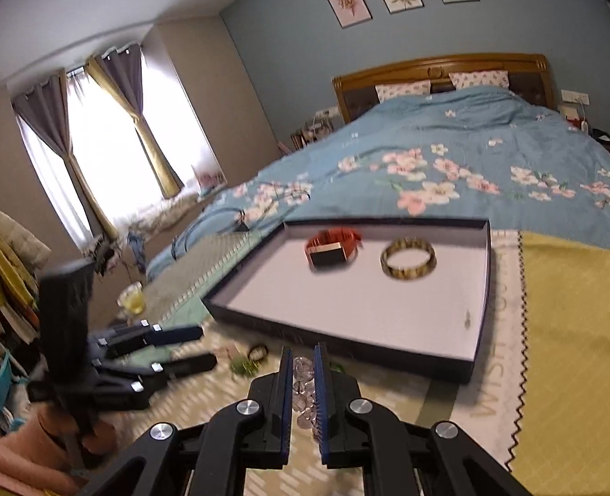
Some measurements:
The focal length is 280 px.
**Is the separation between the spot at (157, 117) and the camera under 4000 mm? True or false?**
true

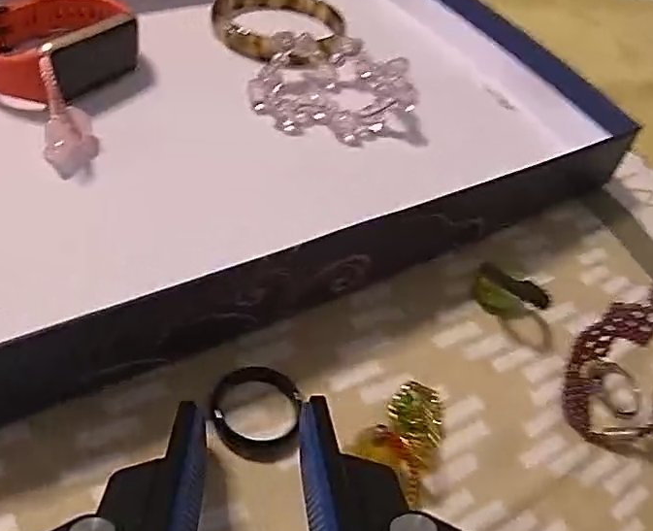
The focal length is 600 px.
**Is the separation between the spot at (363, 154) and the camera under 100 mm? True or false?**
false

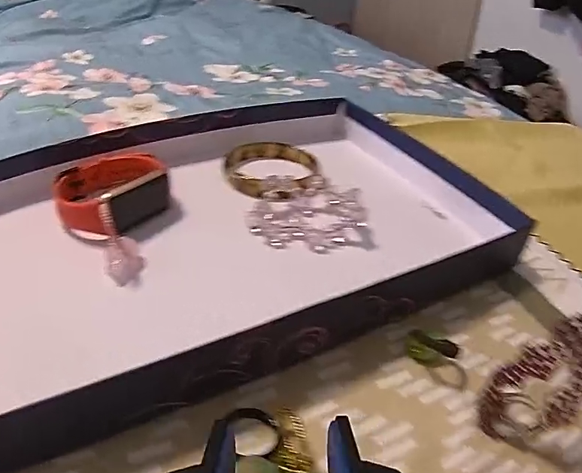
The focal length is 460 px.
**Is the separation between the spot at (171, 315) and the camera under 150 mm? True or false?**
false

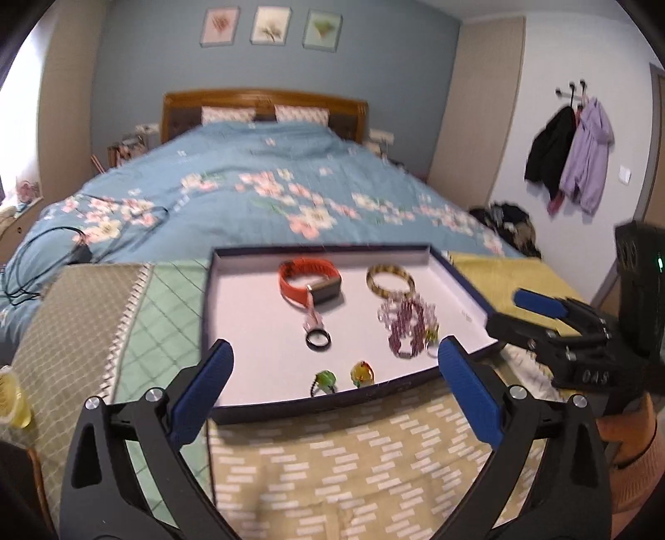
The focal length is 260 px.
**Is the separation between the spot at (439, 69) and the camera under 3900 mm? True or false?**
true

